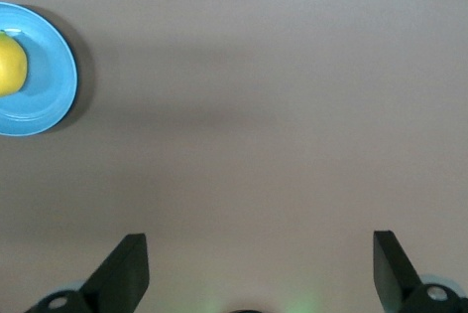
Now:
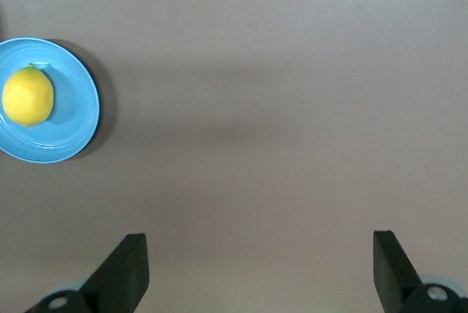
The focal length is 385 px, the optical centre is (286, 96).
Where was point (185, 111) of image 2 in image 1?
[167, 86]
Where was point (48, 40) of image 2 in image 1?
[21, 6]
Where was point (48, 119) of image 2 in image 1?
[20, 90]
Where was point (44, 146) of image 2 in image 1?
[15, 118]
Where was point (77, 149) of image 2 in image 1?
[51, 123]
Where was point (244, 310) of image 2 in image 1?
[222, 287]
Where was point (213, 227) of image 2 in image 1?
[193, 204]
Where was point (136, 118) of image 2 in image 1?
[115, 92]
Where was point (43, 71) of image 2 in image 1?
[15, 38]
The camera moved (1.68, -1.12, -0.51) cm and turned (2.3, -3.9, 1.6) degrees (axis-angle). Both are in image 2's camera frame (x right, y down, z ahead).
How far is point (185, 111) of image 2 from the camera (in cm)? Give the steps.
Match in image 1: (167, 86)
Lens distortion: small
With the camera's turn undone = (167, 86) rotated by (-2.3, 3.9, -1.6) degrees = (195, 104)
Parallax in x = 195 - 185 = 10 px
Pixels from centre = 195 - 286 = -91 px
Depth = (focal length × move right - pixels from centre × move ahead) / parallax = (385 × 1.68 - (-91) × (-0.51)) / 10 = (646.8 - 46.41) / 10 = 600.39 / 10 = 60.0 cm
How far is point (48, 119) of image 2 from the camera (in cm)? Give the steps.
Match in image 1: (20, 90)
Lens distortion: small
With the camera's turn undone = (20, 90) rotated by (-2.3, 3.9, -1.6) degrees = (57, 112)
Parallax in x = 57 - 48 = 9 px, too small to triangulate
Estimated depth ≈ 60.8 cm
